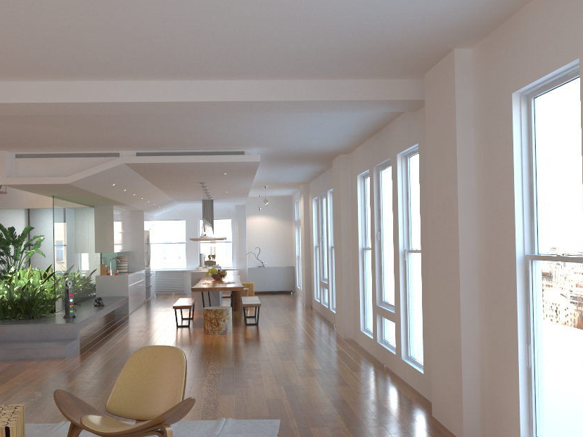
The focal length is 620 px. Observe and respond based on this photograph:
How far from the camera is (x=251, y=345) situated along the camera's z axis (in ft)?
28.5

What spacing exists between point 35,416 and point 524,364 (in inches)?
155

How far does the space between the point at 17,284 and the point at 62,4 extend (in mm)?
7669

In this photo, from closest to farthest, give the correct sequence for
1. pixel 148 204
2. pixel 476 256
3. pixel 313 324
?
pixel 476 256
pixel 313 324
pixel 148 204

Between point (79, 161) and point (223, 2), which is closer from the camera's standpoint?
point (223, 2)

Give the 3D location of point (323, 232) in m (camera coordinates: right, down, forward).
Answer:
(0.62, 0.27, 12.26)

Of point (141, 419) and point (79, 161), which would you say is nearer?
point (141, 419)

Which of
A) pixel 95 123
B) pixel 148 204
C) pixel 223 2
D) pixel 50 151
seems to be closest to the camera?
pixel 223 2

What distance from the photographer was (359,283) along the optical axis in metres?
8.58

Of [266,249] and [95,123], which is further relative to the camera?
[266,249]

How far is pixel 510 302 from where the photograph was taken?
3.95 metres

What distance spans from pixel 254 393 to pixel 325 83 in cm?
295

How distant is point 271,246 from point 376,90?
12.6 meters

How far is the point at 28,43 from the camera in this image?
410 centimetres

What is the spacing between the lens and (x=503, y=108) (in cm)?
402

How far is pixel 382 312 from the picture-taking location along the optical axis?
7249 millimetres

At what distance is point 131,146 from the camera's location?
7937mm

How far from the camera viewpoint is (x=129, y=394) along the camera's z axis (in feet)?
13.6

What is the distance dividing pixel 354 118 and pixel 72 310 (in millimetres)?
5340

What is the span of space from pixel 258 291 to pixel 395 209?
11379 mm

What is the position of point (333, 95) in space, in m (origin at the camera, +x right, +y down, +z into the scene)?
(0.35, -1.03, 5.27)

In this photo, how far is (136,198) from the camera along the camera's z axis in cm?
1226

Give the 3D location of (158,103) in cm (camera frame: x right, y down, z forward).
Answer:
(-111, -96, 520)
